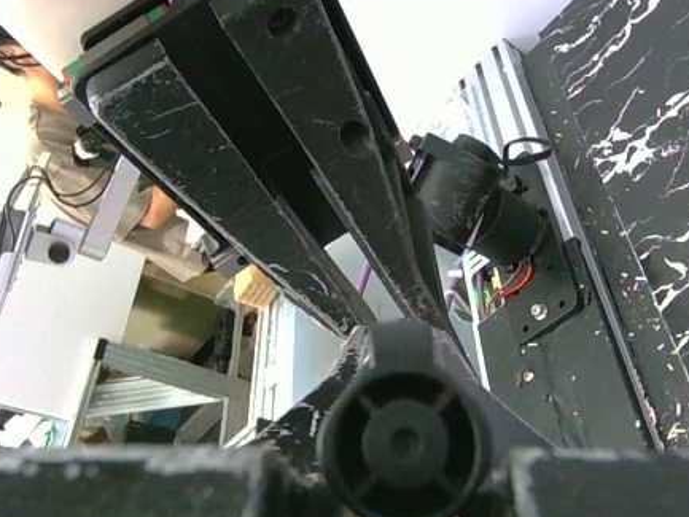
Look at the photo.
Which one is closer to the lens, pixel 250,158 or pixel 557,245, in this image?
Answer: Pixel 250,158
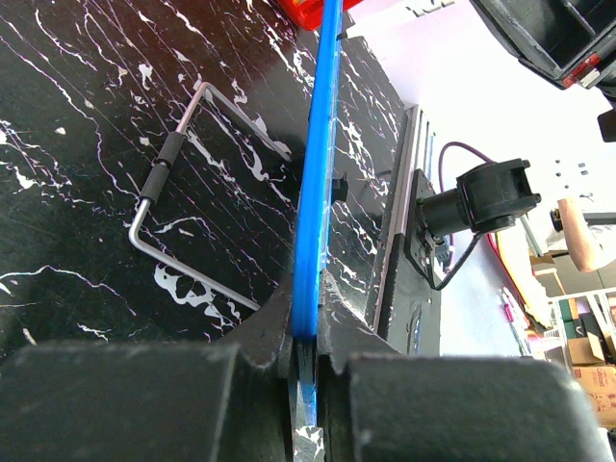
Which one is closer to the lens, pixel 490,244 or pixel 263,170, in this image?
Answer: Pixel 263,170
